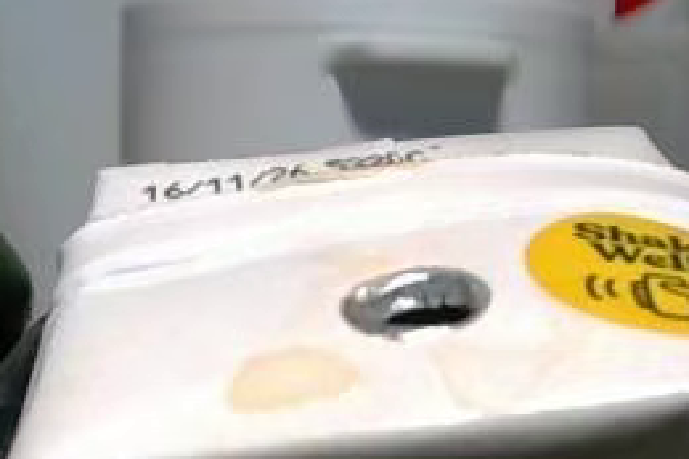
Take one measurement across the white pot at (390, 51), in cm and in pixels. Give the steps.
Real span ≈ 17.4 cm
Opposite edges: (123, 76), (585, 34)
Span in pixels = √((585 - 123)² + (76 - 34)²) = 464 px
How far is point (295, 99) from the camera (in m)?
0.368
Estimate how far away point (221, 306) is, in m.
0.065
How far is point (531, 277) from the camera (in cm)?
6.2
